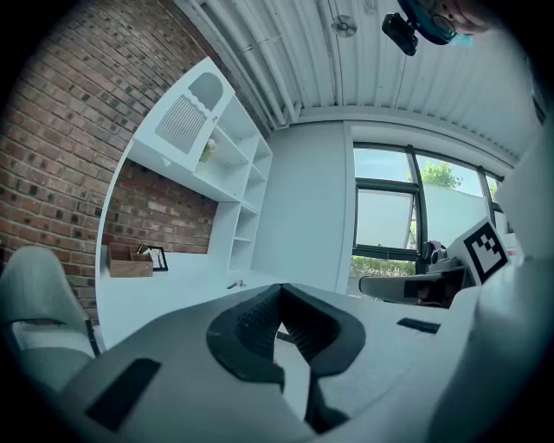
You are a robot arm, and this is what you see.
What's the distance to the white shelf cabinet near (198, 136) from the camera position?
51.1 centimeters
